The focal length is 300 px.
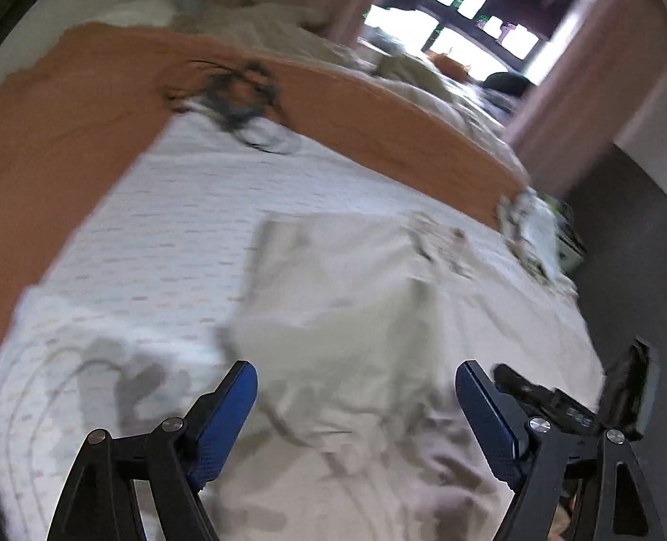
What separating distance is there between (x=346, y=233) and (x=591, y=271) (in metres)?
1.736

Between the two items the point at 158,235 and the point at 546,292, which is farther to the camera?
the point at 546,292

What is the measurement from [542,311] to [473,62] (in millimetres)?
2083

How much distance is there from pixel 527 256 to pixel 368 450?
26.60 inches

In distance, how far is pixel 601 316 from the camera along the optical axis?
1138 millimetres

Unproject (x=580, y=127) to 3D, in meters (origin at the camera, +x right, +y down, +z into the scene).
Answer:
(1.363, -0.834, 1.053)

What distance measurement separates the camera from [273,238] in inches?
15.86

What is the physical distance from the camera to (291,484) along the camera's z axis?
21.1cm

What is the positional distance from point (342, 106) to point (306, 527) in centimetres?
74.2

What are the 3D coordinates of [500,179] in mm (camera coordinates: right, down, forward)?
(515, -291, 775)

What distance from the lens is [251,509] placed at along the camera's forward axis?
0.181 meters

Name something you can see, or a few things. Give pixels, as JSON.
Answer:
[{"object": "orange blanket", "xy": [88, 93]}, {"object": "dark floor", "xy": [649, 262]}]

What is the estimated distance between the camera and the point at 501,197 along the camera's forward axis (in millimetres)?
801

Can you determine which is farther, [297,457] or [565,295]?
[565,295]

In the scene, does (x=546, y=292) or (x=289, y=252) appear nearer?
(x=289, y=252)

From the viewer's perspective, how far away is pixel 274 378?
0.905 ft

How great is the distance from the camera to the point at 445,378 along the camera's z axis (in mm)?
358

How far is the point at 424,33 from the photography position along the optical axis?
1549mm
